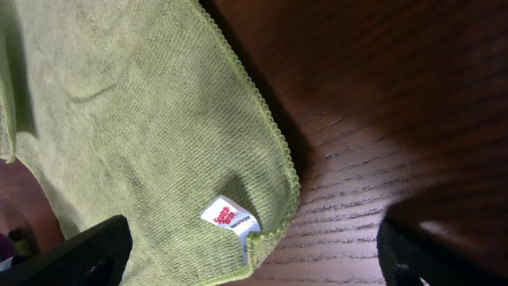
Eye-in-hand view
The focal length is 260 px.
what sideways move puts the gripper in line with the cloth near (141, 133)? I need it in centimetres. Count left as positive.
7.0
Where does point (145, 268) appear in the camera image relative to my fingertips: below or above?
below
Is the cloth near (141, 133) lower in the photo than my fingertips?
no
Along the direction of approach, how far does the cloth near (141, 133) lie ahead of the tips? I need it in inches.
3.0
